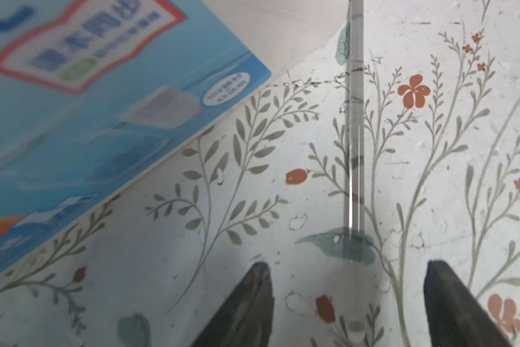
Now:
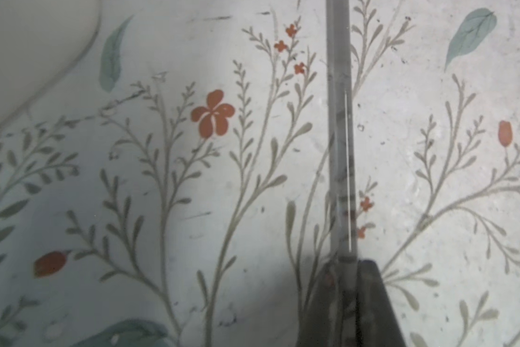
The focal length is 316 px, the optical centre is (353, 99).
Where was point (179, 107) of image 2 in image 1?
[389, 83]
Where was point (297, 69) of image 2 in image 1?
[479, 67]
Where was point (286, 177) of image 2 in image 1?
[467, 147]
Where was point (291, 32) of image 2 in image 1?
[476, 39]
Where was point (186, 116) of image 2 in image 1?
[394, 90]
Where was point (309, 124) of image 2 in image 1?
[487, 110]
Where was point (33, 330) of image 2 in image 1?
[283, 220]
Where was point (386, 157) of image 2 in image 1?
out of view
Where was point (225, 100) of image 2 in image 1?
[423, 82]
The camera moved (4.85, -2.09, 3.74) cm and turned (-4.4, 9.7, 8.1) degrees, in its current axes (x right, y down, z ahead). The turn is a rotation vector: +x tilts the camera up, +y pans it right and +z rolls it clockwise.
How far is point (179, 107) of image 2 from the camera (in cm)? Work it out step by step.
Same point in image 1: (389, 83)
Lens distortion: small
With the camera's turn undone = (389, 83) rotated by (4.4, -9.7, -8.1) degrees = (331, 58)
Parallax in x = 331 − 179 = 152 px
Pixels from centre = 331 − 353 = -22 px
Depth = (focal length × move right − pixels from centre × move ahead) / parallax = (316 × 4.85 − (-22) × 3.74) / 152 = (1532.6 − (-82.28)) / 152 = 1614.88 / 152 = 10.6 cm
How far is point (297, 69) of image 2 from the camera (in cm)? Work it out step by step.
Same point in image 1: (479, 67)
Lens distortion: small
With the camera's turn undone = (479, 67) rotated by (4.4, -9.7, -8.1) degrees = (415, 31)
Parallax in x = 415 − 297 = 118 px
Pixels from centre = 415 − 353 = 62 px
Depth = (focal length × move right − pixels from centre × move ahead) / parallax = (316 × 4.85 − 62 × 3.74) / 118 = (1532.6 − 231.88) / 118 = 1300.72 / 118 = 11.0 cm
